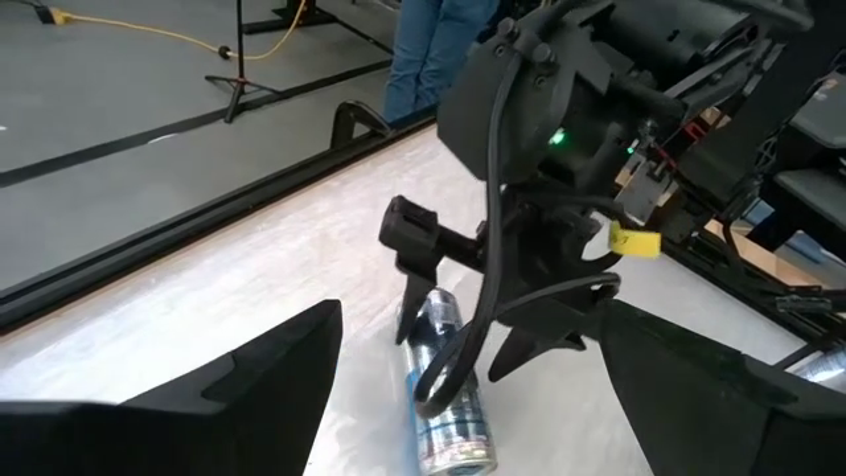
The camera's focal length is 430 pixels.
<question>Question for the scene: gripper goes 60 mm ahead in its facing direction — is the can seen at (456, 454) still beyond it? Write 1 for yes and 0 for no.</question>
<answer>1</answer>
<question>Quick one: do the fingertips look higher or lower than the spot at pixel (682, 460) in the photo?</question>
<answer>higher</answer>
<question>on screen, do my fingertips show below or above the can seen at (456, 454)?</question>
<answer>above</answer>
